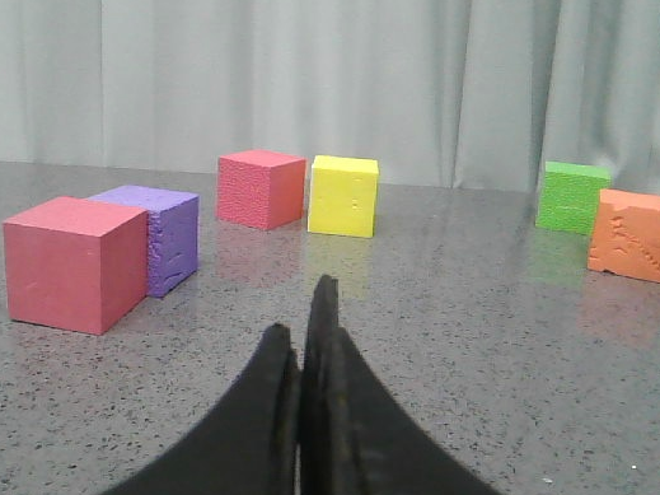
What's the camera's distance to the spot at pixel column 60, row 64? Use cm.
73.6 centimeters.

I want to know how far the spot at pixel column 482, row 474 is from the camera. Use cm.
27.3 centimeters.

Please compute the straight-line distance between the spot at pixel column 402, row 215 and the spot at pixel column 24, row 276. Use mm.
401 millimeters.

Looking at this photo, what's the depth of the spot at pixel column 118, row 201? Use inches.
16.2 inches.

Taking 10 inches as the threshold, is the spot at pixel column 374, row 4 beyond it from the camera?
Yes.

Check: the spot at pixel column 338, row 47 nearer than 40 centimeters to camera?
No.

